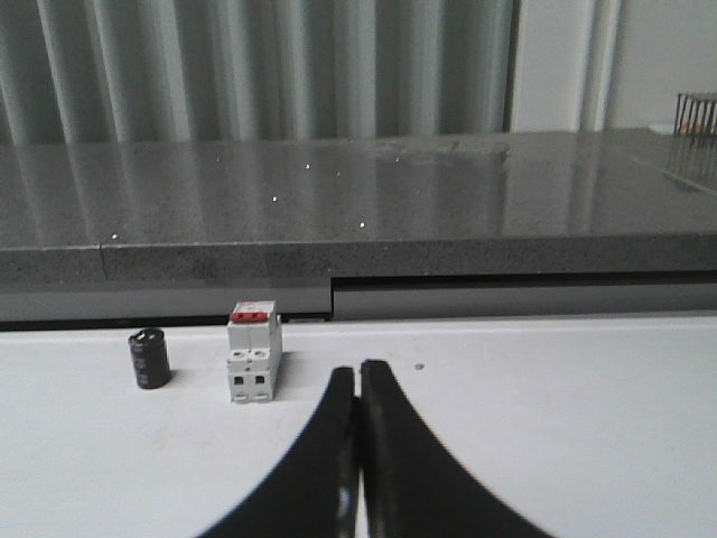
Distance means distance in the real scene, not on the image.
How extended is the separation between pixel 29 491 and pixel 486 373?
36.8cm

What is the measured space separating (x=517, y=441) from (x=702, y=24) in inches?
38.72

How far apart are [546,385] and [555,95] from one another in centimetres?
76.2

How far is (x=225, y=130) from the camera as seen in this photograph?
1.156 metres

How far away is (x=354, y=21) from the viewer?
1.055 m

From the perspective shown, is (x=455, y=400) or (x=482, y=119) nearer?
(x=455, y=400)

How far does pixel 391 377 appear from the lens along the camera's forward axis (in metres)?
0.105

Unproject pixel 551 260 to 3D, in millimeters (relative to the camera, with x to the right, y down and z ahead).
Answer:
(198, 5, 556)

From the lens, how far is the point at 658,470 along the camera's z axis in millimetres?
388

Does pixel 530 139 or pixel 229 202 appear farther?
pixel 530 139

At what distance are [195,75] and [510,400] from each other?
2.968 feet

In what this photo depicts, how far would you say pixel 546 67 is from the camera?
1.056m

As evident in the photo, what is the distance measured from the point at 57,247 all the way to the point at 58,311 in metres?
0.083

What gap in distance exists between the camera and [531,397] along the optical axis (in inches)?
18.44

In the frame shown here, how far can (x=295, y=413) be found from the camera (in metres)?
0.457

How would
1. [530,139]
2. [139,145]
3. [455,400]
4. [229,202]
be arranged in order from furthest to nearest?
[139,145], [530,139], [229,202], [455,400]

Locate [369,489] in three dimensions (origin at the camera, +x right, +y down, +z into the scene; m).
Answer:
(0.002, 0.039, 0.093)

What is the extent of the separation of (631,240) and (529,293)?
0.363ft

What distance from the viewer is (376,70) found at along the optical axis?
42.54 inches

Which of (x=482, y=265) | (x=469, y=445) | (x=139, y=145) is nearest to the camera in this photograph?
(x=469, y=445)

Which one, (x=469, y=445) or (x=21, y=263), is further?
(x=21, y=263)

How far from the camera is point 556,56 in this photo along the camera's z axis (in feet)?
3.437

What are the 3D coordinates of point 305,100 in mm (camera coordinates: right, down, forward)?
(-99, -311, 1105)
